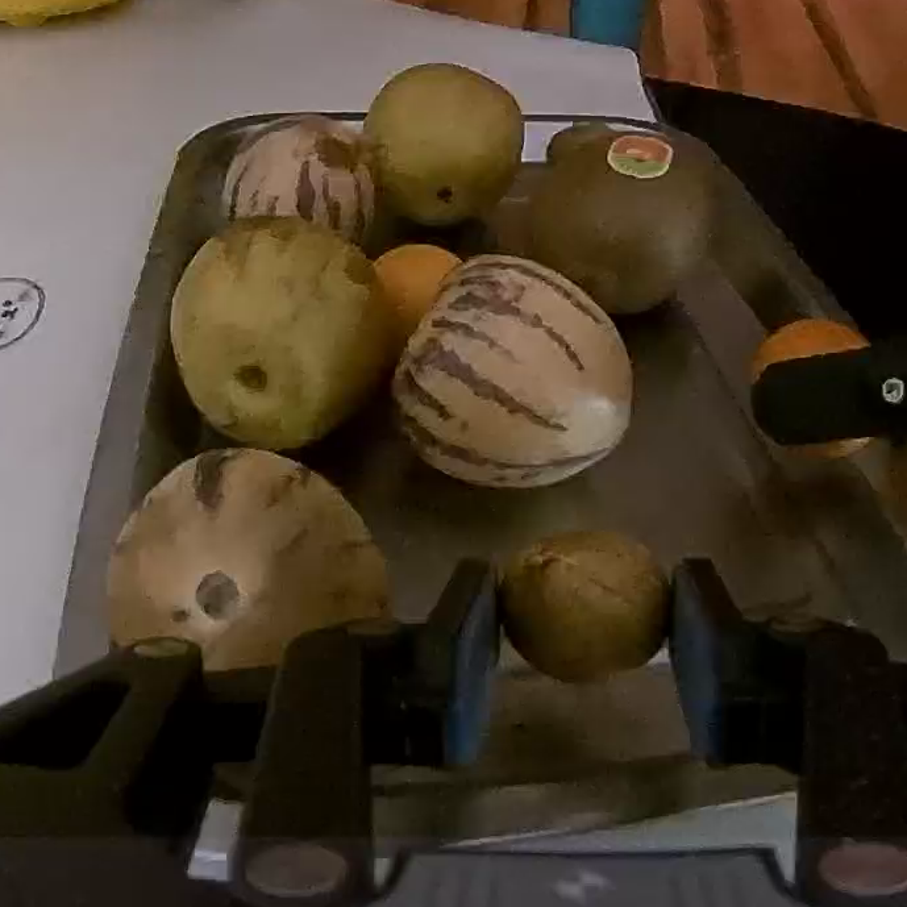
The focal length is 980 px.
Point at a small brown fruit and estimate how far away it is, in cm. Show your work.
Pixel: (585, 603)
Endpoints: (585, 531), (585, 683)
Size in the image = 683 - 531 = 152 px
Real size ≈ 2.5 cm
Depth = focal length × real size / size in the image = 980 × 2.5 / 152 = 16.1 cm
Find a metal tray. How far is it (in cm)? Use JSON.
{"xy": [733, 478], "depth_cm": 24.2}
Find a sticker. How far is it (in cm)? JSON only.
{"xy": [640, 157], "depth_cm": 28.1}
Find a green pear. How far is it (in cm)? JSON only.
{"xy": [279, 333], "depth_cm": 19.5}
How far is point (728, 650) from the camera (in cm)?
11.6
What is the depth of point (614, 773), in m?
0.154
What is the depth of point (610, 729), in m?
0.170
